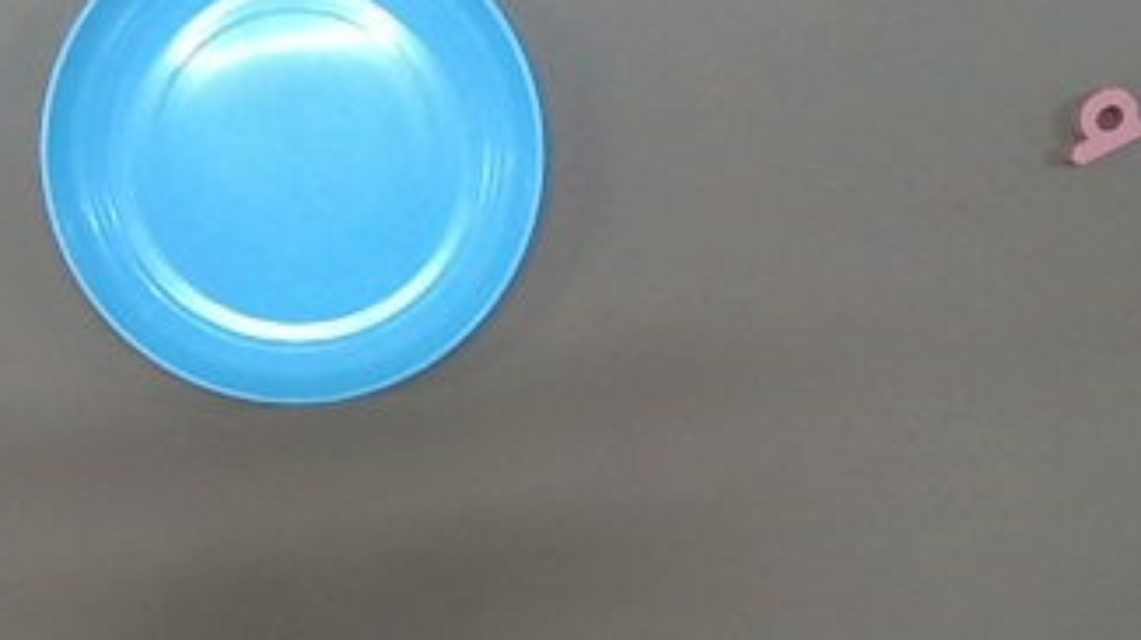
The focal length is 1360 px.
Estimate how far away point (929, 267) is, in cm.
57.1
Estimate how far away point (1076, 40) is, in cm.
55.8
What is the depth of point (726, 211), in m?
0.56
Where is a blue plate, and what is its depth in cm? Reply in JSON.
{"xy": [295, 145], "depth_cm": 54.6}
